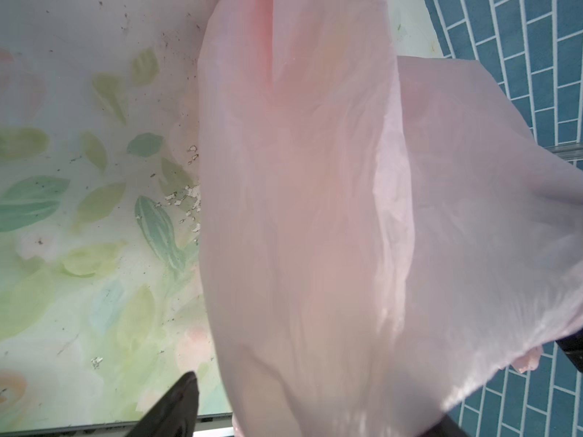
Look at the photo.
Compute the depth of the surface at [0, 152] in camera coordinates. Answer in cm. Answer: 15.0 centimetres
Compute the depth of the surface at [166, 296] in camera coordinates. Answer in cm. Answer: 20.6 centimetres
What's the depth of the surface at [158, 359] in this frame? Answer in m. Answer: 0.201 metres
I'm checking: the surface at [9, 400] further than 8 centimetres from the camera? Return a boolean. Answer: true
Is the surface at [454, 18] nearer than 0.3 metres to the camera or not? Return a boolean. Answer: false
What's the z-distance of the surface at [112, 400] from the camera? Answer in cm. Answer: 18.0 centimetres
